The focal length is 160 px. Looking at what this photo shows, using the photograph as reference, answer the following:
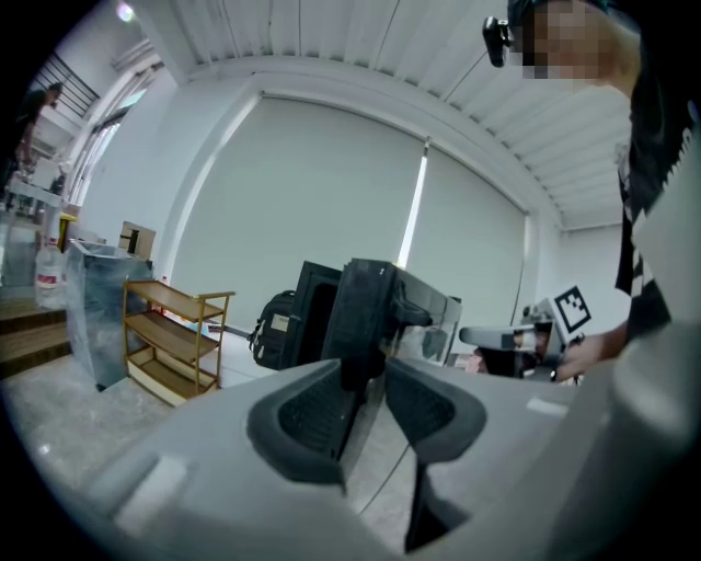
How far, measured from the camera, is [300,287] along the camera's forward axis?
309 mm

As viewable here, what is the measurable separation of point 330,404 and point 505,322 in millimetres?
2464

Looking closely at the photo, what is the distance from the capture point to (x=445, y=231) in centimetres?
140.3

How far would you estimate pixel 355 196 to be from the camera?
126.4cm

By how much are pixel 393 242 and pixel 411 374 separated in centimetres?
132.9

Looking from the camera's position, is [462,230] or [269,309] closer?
[269,309]

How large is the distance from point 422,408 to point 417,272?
1.395m

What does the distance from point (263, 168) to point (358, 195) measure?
835 mm

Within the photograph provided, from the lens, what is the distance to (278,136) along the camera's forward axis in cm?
112.6

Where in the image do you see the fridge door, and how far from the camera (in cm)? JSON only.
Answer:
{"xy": [367, 302], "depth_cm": 9.6}

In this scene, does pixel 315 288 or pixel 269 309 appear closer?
pixel 315 288

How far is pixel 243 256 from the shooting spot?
1108mm

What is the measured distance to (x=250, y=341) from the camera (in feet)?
3.481

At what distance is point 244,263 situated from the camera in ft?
3.647

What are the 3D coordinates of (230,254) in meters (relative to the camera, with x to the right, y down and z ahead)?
(-0.954, -0.189, 1.084)

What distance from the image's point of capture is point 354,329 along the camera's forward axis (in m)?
0.096

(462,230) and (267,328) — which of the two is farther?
(462,230)

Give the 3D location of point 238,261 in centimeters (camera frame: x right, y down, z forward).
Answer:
(-88.8, -13.8, 110.0)
